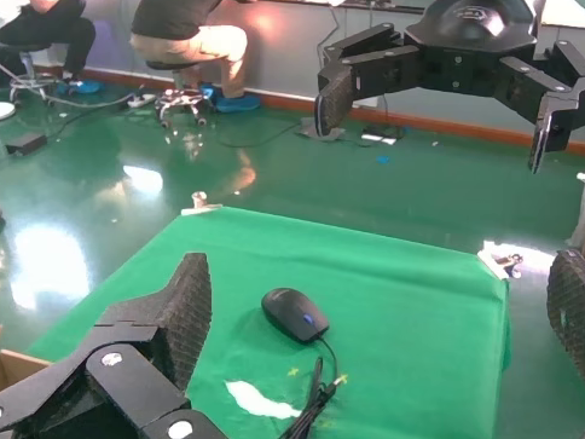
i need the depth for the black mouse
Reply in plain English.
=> Close to 28.3 inches.
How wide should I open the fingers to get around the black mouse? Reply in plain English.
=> I'd estimate 2.2 inches.
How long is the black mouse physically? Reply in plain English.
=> It's about 3.8 inches long.
